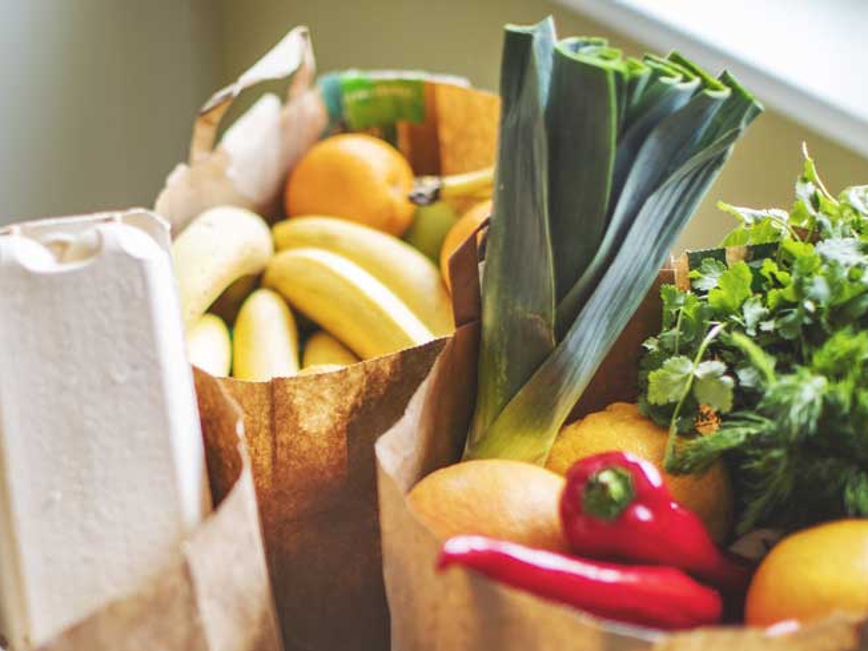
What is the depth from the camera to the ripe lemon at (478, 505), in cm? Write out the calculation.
Edges: (407, 494), (560, 508)
True size parallel to the image plane ≈ 8.1 cm
Apparent size = √((560 − 407)² + (508 − 494)²) = 154 px
Focal length ≈ 1270 px
Depth = focal length × true size ÷ apparent size = 1270 × 8.1 ÷ 154 = 66.8 cm
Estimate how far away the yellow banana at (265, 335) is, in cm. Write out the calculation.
Edges: (263, 288), (263, 381)
True size parallel to the image plane ≈ 6.9 cm
Apparent size = 381 − 288 = 93 px
Depth = focal length × true size ÷ apparent size = 1270 × 6.9 ÷ 93 = 94.2 cm
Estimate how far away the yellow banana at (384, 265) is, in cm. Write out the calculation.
Edges: (274, 225), (451, 318)
True size parallel to the image plane ≈ 15.6 cm
Apparent size = √((451 − 274)² + (318 − 225)²) = 200 px
Depth = focal length × true size ÷ apparent size = 1270 × 15.6 ÷ 200 = 99.1 cm
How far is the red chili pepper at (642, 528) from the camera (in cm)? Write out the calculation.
Edges: (561, 526), (746, 570)
True size parallel to the image plane ≈ 9.4 cm
Apparent size = √((746 − 561)² + (570 − 526)²) = 190 px
Depth = focal length × true size ÷ apparent size = 1270 × 9.4 ÷ 190 = 62.8 cm
